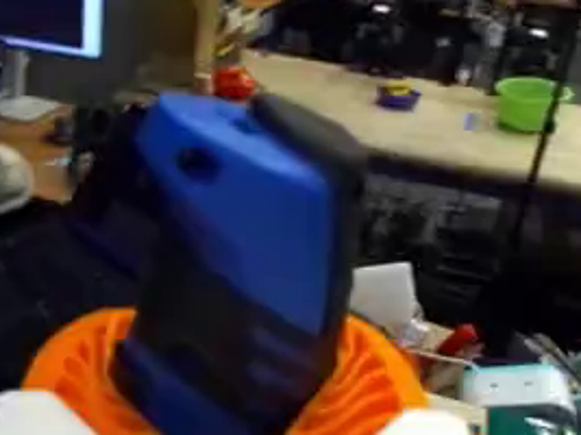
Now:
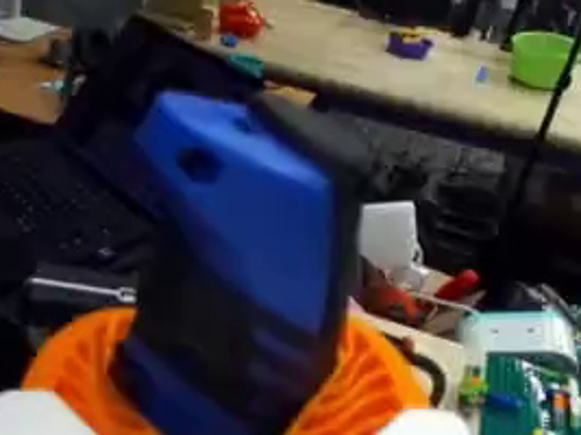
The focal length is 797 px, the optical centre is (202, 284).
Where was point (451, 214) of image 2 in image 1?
[451, 256]
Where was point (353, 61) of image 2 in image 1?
[344, 117]
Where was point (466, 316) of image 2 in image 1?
[466, 371]
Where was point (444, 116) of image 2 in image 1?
[437, 166]
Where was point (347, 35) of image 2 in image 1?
[336, 91]
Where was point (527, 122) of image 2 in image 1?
[517, 167]
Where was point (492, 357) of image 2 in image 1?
[493, 412]
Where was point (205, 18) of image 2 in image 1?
[200, 85]
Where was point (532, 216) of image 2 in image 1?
[531, 253]
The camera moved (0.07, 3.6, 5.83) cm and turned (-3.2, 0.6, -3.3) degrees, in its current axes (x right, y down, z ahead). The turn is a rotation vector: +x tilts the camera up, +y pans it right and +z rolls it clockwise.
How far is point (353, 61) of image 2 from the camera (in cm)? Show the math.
In image 1: (344, 117)
Lens distortion: small
With the camera's turn undone = (344, 117) rotated by (3.2, -0.6, 3.3) degrees = (348, 79)
Parallax in y = 79 - 61 = 18 px
Pixels from centre = 79 - 284 = -205 px
Depth = (focal length * move down - pixels from centre * move ahead) / parallax = (797 * 3.6 - (-205) * 5.83) / 18 = (2869.2 - (-1195.15)) / 18 = 4064.35 / 18 = 225.8 cm
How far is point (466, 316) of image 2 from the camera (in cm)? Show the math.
In image 1: (466, 371)
Lens distortion: small
With the camera's turn undone = (466, 371) rotated by (3.2, -0.6, 3.3) degrees = (451, 341)
Parallax in y = 341 - 316 = 25 px
Pixels from centre = 341 - 284 = 57 px
Depth = (focal length * move down - pixels from centre * move ahead) / parallax = (797 * 3.6 - 57 * 5.83) / 25 = (2869.2 - 332.31) / 25 = 2536.89 / 25 = 101.5 cm
